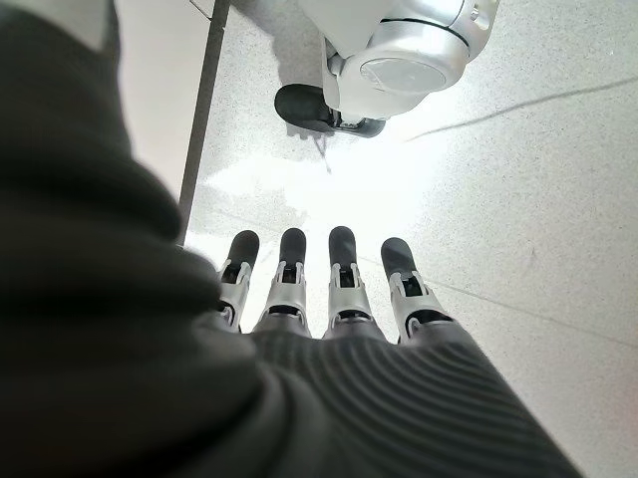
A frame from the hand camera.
If I'm looking through this camera, how far away is the surface at (580,327), in centimetres? Just the number.
=> 47.1
Measure the straight-line distance from the surface at (222,102) to the surface at (318,88). In centimetres, please. Just the number.
=> 16.2
How far does the surface at (318,88) lie from the point of view of this shot, in centimetres? Just the number.
=> 47.0
Find the distance between the surface at (284,160) and the surface at (580,327). In centimetres, please. Just the number.
=> 55.6
